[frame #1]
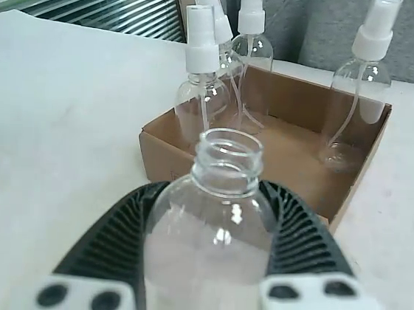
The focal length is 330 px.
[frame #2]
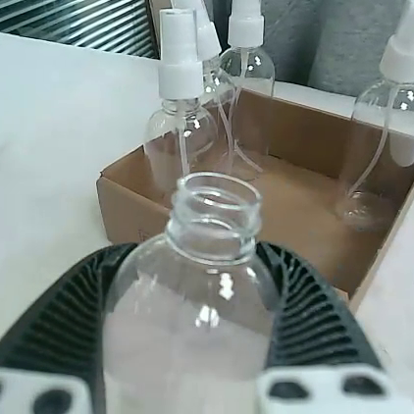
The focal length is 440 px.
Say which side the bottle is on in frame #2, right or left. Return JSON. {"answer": "right"}
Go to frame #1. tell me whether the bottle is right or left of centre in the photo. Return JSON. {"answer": "right"}
